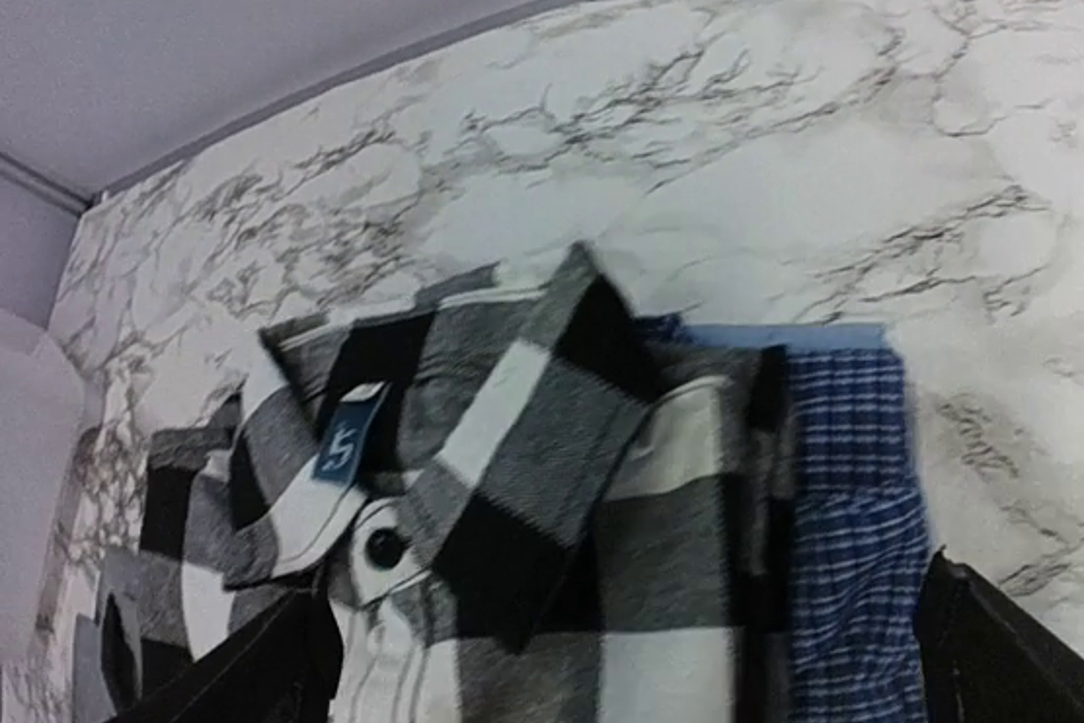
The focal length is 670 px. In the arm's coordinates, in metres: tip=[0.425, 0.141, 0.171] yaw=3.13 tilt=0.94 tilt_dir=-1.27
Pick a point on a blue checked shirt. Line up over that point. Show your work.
Blue checked shirt: at (860, 552)
Going straight down, the gripper lands at: (708, 614)
Error right in the picture ~ 0.033 m
Error up in the picture ~ 0.012 m
Picture right, in the arm's axes = (cos(yaw), sin(yaw)) = (cos(3.13), sin(3.13)) = (-1.000, 0.012)
Picture up, in the arm's axes = (-sin(yaw), cos(yaw)) = (-0.012, -1.000)
Move = error right * picture right + error up * picture up = 0.033 * (-1.000, 0.012) + 0.012 * (-0.012, -1.000) = (-0.033, -0.012) m
Target = tip + move = (0.425, 0.141) + (-0.033, -0.012) = (0.392, 0.129) m
Length of the move = sqrt((-0.033)**2 + (-0.012)**2) = 0.035 m
Lined up before moving (within 0.02 m)? 0.035 >= 0.02, so no
